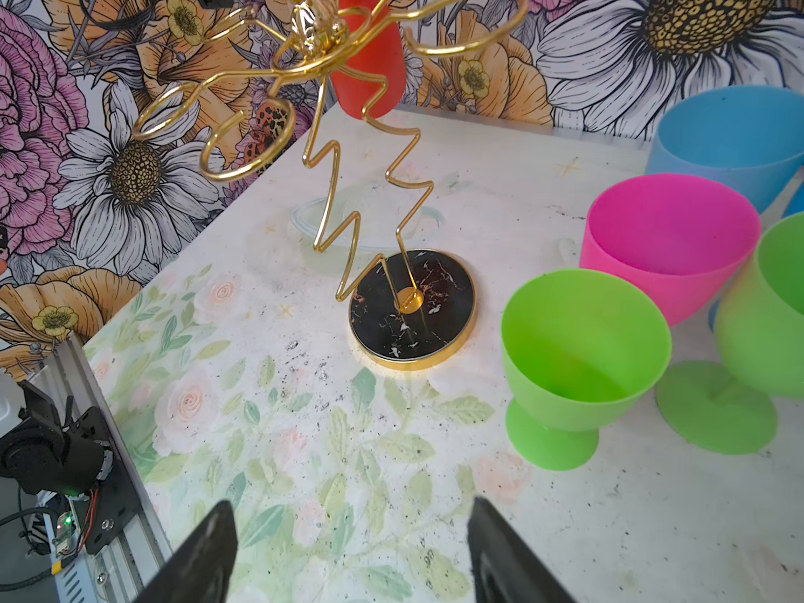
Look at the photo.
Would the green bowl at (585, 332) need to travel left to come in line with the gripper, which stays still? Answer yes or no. Yes.
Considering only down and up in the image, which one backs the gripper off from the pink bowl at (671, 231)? Down.
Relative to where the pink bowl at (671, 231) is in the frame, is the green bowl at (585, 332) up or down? Down.
